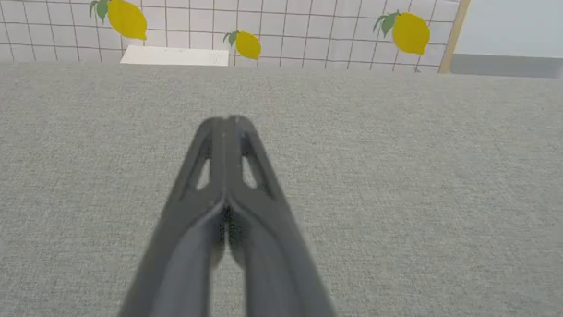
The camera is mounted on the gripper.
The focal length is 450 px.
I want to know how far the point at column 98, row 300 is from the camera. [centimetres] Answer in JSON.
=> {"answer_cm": 21.9}
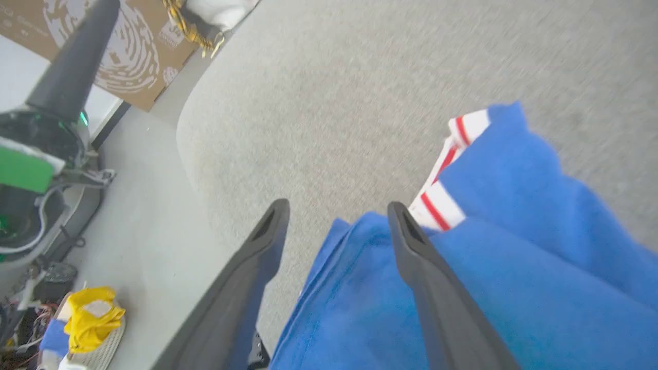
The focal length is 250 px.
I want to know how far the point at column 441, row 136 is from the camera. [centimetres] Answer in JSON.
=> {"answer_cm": 16.6}
